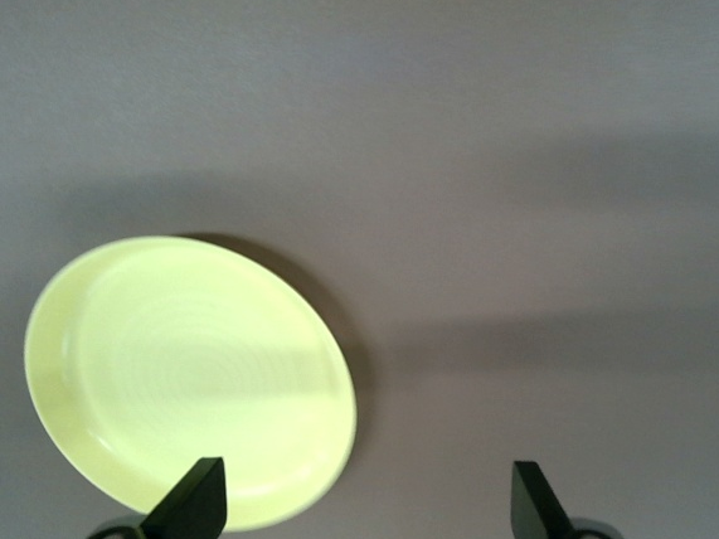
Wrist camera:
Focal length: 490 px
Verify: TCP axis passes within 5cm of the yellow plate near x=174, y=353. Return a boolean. false
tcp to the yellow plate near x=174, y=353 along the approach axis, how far 11.3cm more.
